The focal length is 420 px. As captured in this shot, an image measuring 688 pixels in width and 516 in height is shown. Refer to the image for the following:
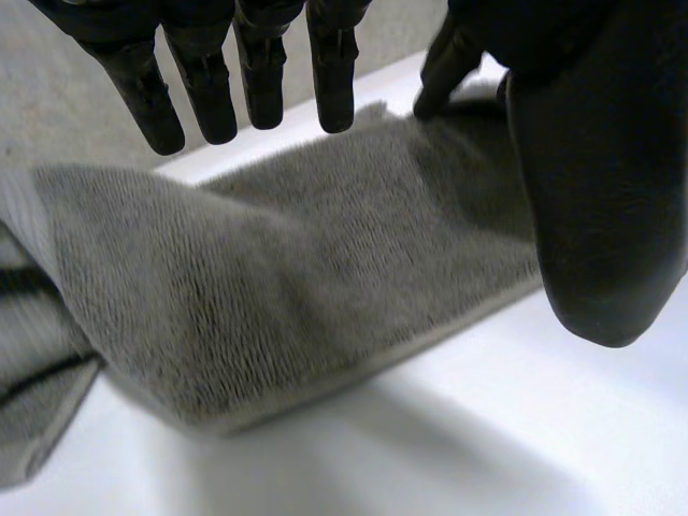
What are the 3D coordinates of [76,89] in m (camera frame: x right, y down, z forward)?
(-0.387, -0.248, 0.603)

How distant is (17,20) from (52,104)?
0.337ft

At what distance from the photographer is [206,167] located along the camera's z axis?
63.5cm

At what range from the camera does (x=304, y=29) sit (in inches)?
30.90

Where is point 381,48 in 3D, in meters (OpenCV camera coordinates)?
(0.077, -0.457, 0.900)

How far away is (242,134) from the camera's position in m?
0.728

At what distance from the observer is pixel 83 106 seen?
61.4 centimetres

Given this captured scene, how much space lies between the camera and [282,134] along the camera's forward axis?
0.677 metres

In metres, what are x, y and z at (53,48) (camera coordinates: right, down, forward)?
(-0.401, -0.293, 0.575)

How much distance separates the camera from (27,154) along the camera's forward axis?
0.589m

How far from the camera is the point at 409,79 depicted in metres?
0.788

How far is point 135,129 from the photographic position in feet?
2.172

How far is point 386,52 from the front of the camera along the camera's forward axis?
0.910 metres
